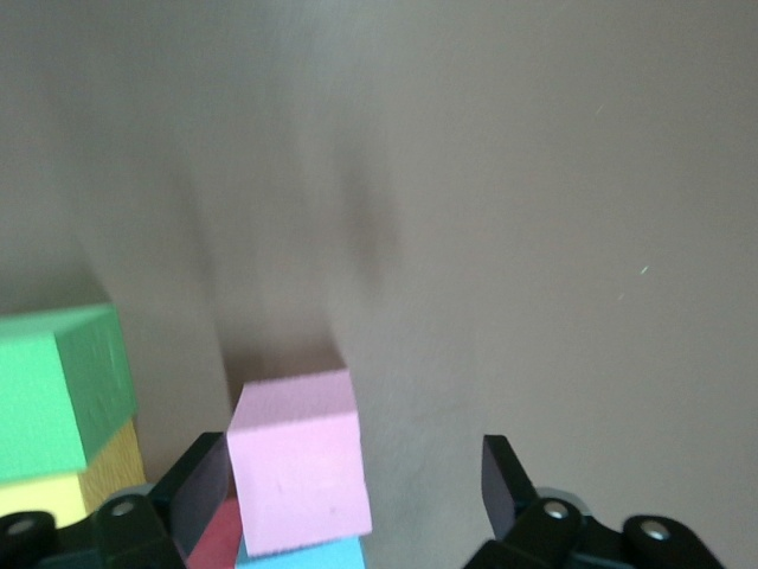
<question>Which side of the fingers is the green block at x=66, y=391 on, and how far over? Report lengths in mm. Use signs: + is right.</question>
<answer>-120</answer>
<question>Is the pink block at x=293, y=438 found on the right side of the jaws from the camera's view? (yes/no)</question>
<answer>no</answer>
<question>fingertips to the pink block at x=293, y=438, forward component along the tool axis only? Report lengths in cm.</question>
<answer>2.6</answer>
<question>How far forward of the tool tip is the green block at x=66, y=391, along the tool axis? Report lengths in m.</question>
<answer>0.025</answer>
